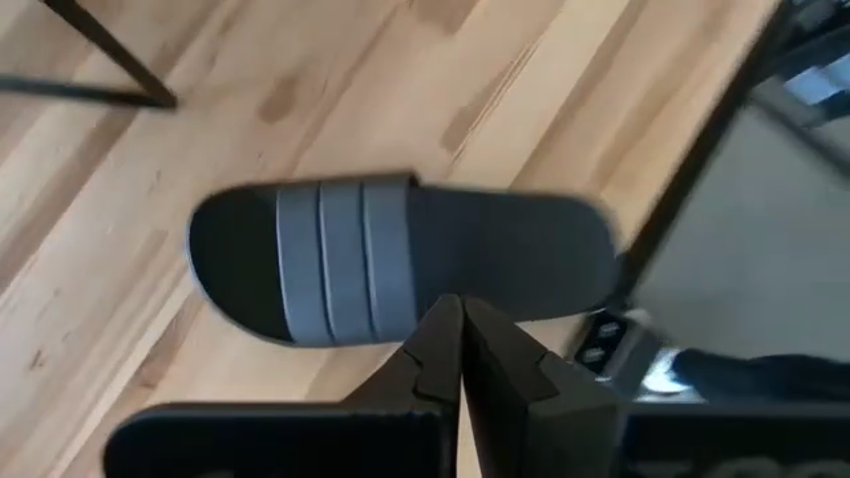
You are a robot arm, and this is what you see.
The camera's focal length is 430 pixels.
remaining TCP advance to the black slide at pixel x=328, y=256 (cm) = 12.7
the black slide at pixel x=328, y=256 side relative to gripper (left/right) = left
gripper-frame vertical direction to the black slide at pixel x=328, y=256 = down
